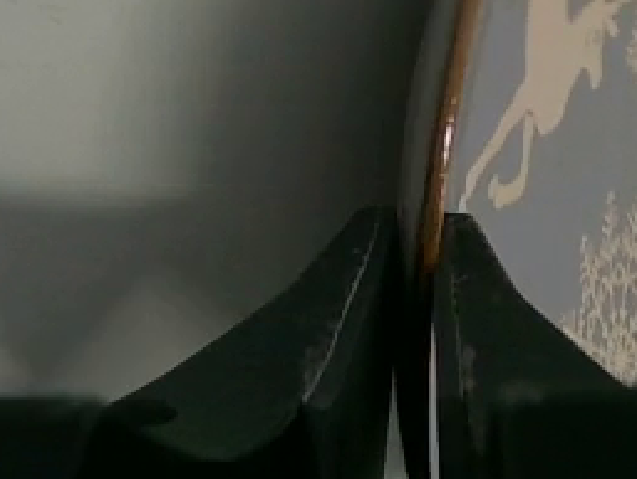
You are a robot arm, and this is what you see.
Input: How much distance separates the camera from the spot at (182, 418)?
Output: About 0.075 m
Input: How much distance separates the camera from the spot at (345, 435)?
Output: About 0.102 m
Input: Does the spot at (214, 403) or the spot at (194, 323) sit farther from the camera?
Output: The spot at (194, 323)
Input: From the camera, how far is the spot at (55, 6)?
Output: About 0.123 m
